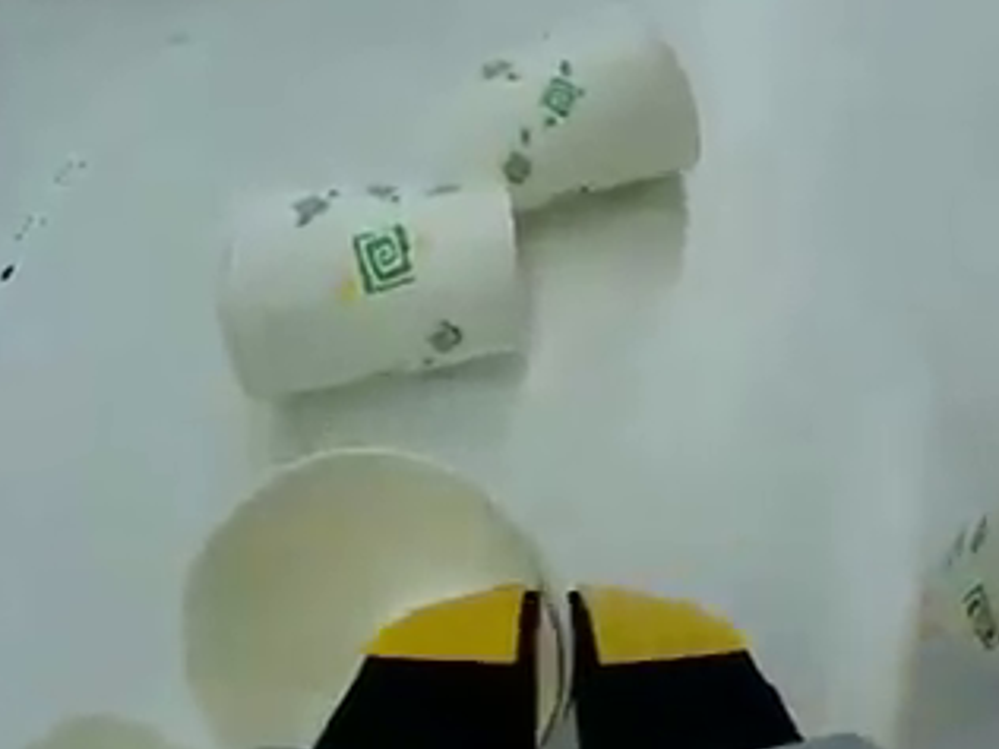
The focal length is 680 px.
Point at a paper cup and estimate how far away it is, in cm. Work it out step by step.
Position in the image: (352, 282)
Opposite edges: (353, 188), (384, 372)
Size in pixels = sqrt((384 - 353)**2 + (372 - 188)**2) = 187 px
Real size ~ 5.4 cm
Distance from the camera = focal length * real size / size in pixels = 680 * 5.4 / 187 = 19.6 cm
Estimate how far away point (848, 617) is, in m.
0.164
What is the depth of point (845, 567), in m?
0.173
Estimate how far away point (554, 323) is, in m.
0.236
